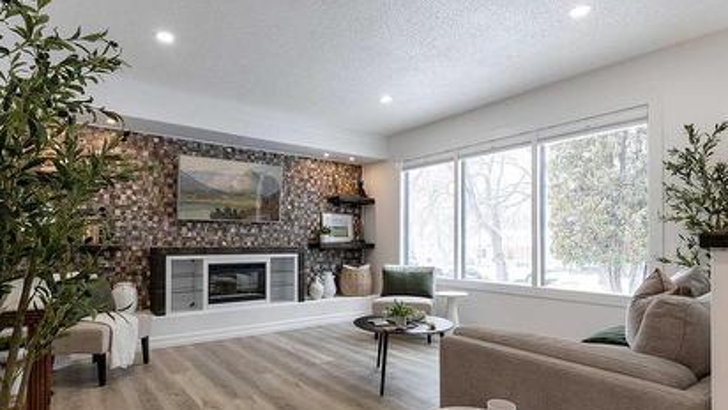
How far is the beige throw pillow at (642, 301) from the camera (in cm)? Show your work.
Endpoints: (670, 277), (626, 338)
Actual size ~ 36.1 cm
Apparent size = sqrt((670 - 626)**2 + (338 - 277)**2) = 75 px
Focal length ~ 400 px
Depth = focal length * actual size / apparent size = 400 * 36.1 / 75 = 192.5 cm
